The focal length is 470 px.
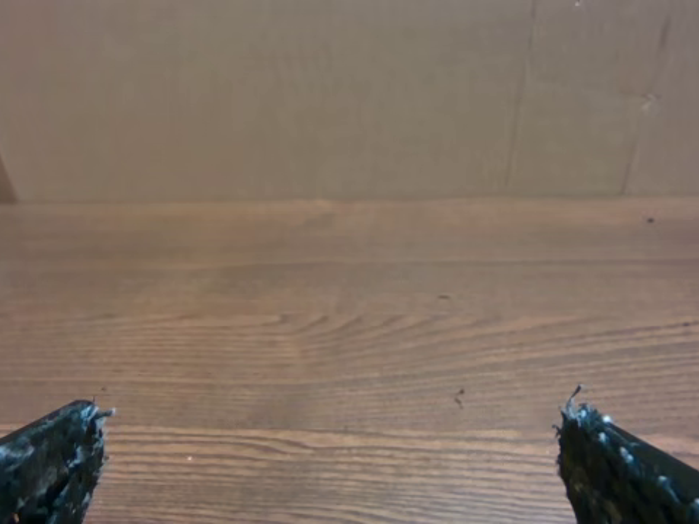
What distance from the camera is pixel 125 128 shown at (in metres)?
0.60

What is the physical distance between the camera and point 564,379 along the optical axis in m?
0.33

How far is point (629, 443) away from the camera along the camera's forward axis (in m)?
0.08

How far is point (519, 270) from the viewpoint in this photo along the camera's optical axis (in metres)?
0.46

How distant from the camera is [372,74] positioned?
1.820 feet

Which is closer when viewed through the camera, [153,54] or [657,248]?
[657,248]

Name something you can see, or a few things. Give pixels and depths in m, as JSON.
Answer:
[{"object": "cardboard wall", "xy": [337, 102], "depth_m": 0.572}]

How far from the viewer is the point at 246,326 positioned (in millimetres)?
397

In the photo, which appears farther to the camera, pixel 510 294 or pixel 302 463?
pixel 510 294

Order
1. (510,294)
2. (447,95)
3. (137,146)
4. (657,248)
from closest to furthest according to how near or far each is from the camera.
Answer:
(510,294) < (657,248) < (447,95) < (137,146)

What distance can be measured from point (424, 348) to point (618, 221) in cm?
32.2

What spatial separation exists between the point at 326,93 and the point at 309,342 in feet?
1.07

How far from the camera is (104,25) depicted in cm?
53.8

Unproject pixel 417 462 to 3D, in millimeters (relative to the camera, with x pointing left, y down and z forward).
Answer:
(-40, 119, 281)

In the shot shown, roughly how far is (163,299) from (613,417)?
372 mm

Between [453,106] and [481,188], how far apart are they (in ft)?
0.37

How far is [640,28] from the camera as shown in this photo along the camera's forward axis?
0.52 m

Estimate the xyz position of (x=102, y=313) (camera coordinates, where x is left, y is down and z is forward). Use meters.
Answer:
(0.222, 0.046, 0.418)
